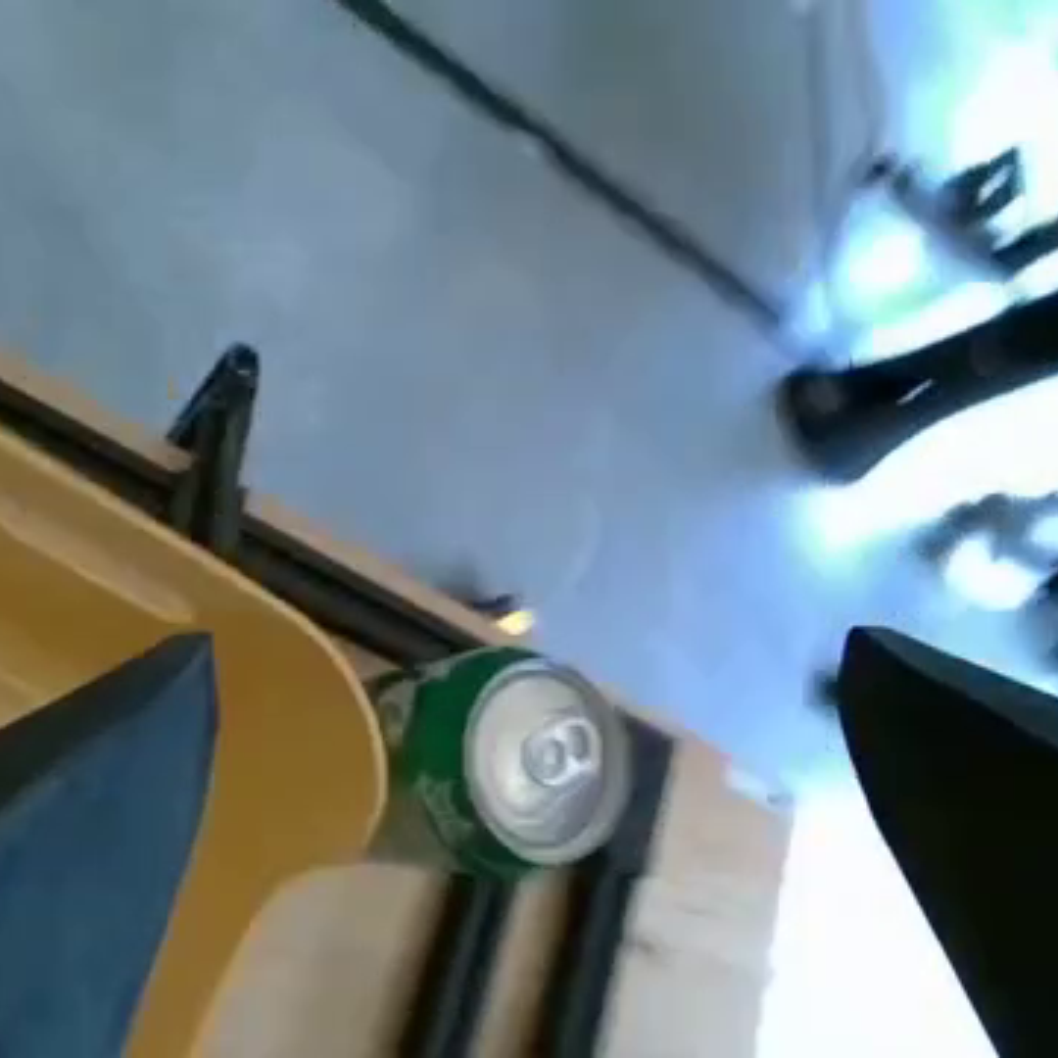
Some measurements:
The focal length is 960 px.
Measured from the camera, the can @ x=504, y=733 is 263 mm away.
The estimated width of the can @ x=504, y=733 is 70 mm.
